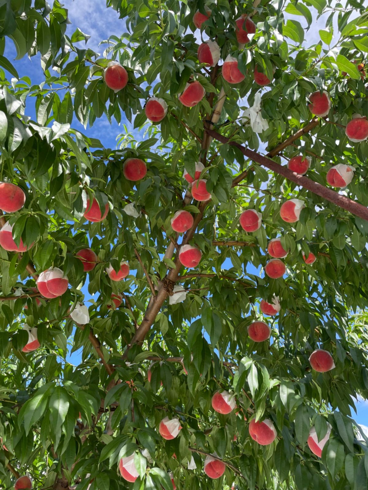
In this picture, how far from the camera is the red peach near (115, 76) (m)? 1.85
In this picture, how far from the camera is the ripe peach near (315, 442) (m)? 1.74
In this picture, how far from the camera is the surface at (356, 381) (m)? 2.18
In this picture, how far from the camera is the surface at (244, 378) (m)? 1.68
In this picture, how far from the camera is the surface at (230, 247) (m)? 2.17
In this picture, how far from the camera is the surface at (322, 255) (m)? 2.25
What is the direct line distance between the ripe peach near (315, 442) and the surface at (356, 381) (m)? 0.49
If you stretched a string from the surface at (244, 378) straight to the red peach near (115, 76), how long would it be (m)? 0.89
